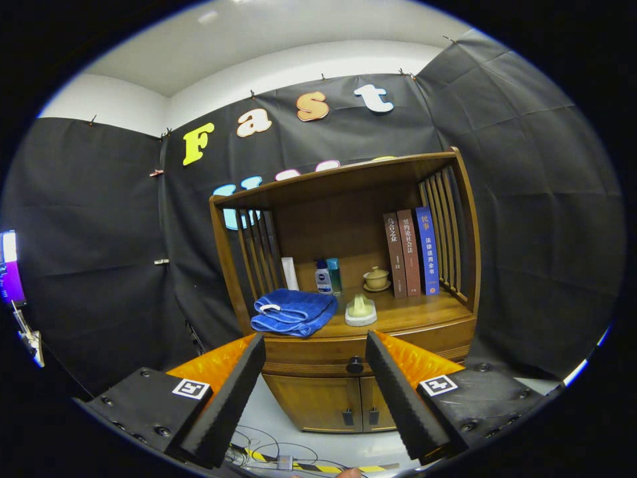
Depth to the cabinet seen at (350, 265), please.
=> 75.3 centimeters
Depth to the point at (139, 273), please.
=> 95.2 centimeters
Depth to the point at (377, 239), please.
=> 72.5 centimeters
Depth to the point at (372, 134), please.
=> 105.1 centimeters
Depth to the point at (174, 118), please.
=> 128.6 centimeters
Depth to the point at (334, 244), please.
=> 76.0 centimeters
